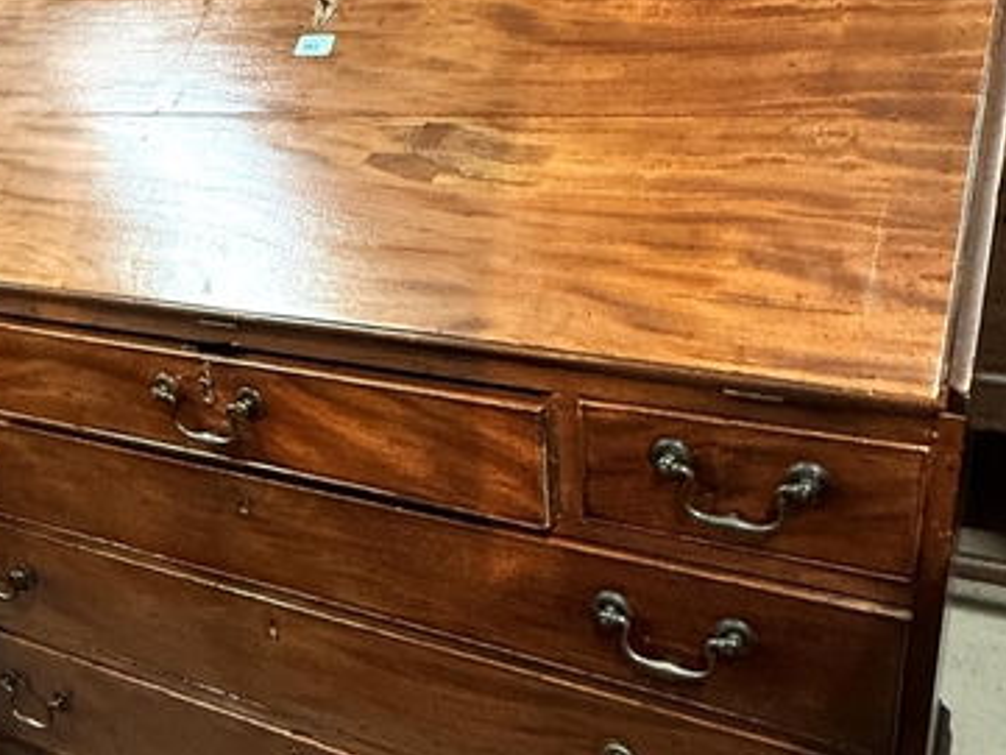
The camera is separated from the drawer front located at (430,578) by 5.8 feet.
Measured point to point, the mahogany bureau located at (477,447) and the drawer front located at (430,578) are 0.6 feet apart.
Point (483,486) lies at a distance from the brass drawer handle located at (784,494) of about 1.0 feet.
